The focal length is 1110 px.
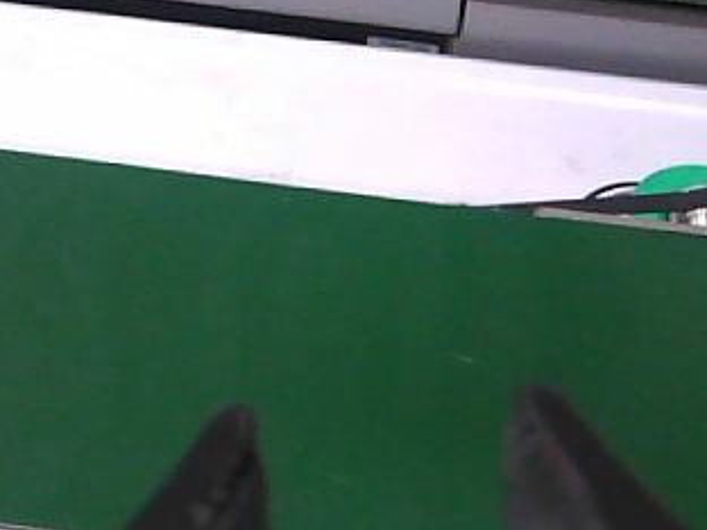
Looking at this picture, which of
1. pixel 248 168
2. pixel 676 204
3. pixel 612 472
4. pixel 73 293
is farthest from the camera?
pixel 248 168

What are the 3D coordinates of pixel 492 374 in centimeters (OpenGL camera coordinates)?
(4.6, -3.6, -37.3)

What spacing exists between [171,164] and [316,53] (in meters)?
0.111

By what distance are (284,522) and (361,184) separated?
0.219 meters

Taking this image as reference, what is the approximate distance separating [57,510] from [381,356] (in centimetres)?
11.1

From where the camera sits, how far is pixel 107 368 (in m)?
0.366

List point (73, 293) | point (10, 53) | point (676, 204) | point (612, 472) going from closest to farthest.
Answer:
point (612, 472)
point (73, 293)
point (676, 204)
point (10, 53)

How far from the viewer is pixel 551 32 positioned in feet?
1.909

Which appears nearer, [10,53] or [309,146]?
[309,146]

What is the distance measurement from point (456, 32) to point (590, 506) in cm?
52.4

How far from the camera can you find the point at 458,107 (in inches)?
22.13

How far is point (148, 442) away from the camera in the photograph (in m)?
0.350

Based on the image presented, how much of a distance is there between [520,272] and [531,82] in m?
0.204

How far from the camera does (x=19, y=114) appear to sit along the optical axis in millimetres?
540

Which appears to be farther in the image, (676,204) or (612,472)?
(676,204)

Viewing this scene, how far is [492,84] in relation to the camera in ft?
1.885

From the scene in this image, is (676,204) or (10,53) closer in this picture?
(676,204)

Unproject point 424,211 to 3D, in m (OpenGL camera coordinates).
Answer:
(0.027, 0.020, -0.417)

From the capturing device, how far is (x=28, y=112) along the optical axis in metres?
0.541

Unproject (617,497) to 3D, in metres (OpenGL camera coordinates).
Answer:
(0.021, -0.018, -0.090)

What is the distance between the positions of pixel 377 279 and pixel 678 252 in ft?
0.372

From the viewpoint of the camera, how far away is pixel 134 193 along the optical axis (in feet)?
1.359

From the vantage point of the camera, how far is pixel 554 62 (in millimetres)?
596
